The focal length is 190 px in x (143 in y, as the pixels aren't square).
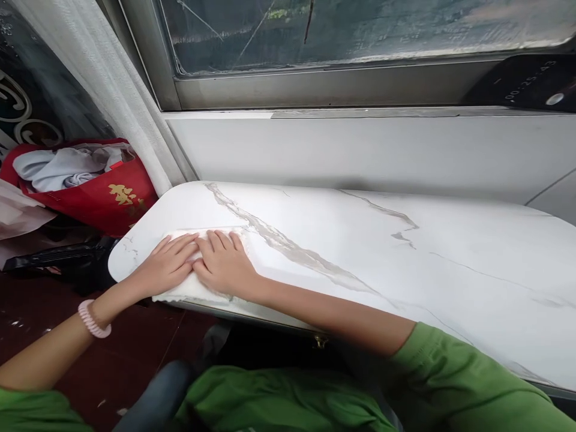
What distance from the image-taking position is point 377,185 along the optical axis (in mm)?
547

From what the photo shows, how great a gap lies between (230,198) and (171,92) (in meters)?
0.386

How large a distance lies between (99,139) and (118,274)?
0.445 m

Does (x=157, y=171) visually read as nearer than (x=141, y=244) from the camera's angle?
No

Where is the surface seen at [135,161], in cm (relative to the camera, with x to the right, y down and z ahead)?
(-32.1, -16.2, 34.2)

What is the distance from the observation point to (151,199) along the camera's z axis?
42.4cm

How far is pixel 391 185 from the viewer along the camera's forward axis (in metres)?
0.549

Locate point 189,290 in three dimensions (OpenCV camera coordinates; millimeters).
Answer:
(-137, 144, 244)

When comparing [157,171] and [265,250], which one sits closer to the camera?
[265,250]

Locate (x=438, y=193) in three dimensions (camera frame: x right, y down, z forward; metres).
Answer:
(0.324, -0.068, 0.579)

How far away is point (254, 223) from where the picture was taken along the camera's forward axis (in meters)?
0.407

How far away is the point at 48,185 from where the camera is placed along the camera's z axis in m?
0.249

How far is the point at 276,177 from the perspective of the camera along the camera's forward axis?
0.528 metres

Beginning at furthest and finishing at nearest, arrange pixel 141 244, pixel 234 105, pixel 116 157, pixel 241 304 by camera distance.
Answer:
1. pixel 234 105
2. pixel 116 157
3. pixel 141 244
4. pixel 241 304

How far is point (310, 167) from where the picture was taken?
1.663 feet

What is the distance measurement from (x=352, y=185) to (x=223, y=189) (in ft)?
1.035

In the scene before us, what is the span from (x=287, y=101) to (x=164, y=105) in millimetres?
326

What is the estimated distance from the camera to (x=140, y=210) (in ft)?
1.341

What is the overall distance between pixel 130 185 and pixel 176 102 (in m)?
0.326

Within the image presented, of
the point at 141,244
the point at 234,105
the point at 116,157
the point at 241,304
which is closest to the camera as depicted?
the point at 241,304

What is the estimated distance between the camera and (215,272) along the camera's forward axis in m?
0.258

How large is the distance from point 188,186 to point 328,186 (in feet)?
1.200

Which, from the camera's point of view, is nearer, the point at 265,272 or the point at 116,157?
the point at 265,272
